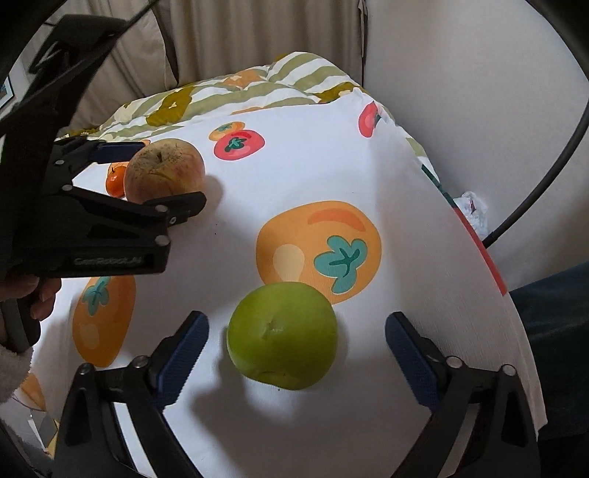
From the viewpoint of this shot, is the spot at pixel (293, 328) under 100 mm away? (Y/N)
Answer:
Y.
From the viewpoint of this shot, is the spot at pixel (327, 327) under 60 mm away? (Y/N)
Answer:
N.
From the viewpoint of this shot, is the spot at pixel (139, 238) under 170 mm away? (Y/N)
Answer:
Y.
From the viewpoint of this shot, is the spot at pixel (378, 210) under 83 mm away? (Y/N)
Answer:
N.
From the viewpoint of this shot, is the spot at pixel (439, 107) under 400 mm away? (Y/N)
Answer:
N.
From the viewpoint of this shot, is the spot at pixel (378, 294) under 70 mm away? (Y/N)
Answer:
N.
